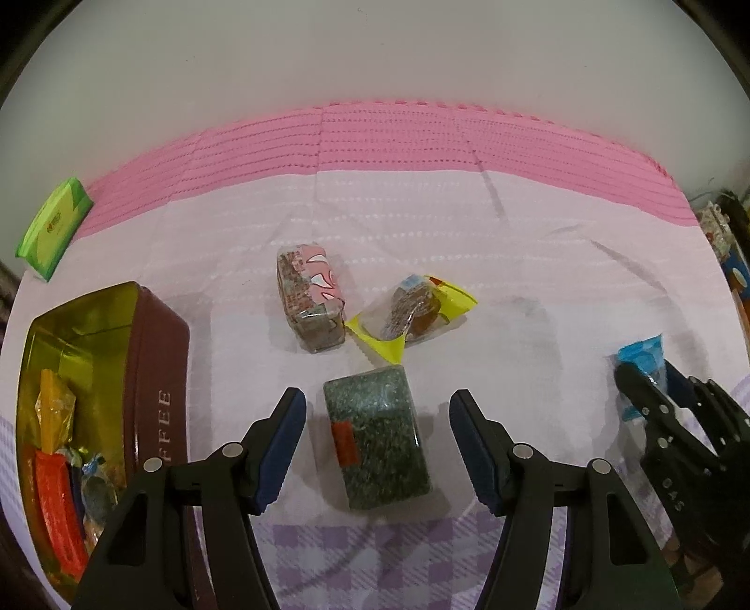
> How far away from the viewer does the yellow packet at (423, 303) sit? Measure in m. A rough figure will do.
0.14 meters.
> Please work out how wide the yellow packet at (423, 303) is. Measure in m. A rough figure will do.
0.03 meters.
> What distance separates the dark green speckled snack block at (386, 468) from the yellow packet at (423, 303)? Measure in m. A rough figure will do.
0.08 meters.
